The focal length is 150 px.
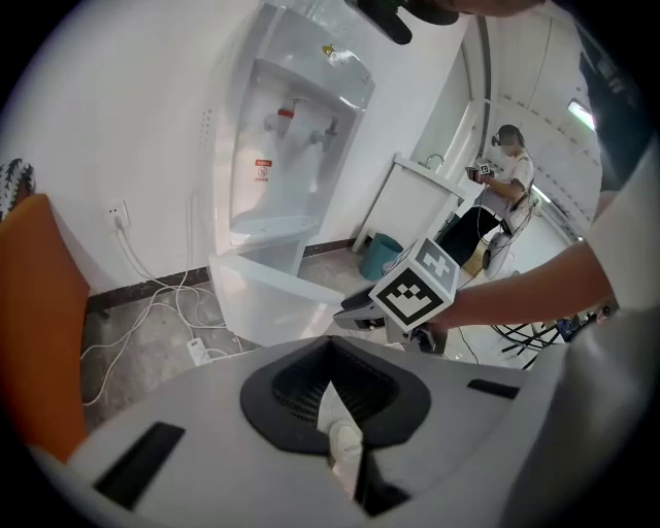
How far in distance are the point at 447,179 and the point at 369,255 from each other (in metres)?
0.67

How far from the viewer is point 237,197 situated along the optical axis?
0.869 feet

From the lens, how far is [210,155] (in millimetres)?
175

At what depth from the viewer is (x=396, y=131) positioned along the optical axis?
28.61 inches

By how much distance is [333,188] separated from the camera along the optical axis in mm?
399

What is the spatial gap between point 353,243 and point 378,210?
0.38 m

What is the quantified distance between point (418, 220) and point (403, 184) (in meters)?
0.26

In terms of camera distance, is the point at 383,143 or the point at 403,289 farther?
the point at 383,143

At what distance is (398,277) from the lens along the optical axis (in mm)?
151

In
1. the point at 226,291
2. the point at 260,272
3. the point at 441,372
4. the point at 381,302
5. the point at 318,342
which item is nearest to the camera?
the point at 441,372

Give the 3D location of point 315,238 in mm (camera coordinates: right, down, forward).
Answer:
(-89, -153, 990)

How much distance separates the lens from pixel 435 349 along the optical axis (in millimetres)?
191

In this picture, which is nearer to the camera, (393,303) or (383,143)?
(393,303)

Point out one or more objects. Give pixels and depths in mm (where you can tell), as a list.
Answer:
- teal bin (385, 253): 939 mm
- white water dispenser (299, 125)
- person (506, 171)

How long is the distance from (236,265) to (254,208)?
0.13 m

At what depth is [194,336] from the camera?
44.6 centimetres

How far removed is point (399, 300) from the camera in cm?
15.8

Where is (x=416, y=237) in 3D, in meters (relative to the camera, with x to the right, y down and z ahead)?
(0.593, -0.169, 0.975)
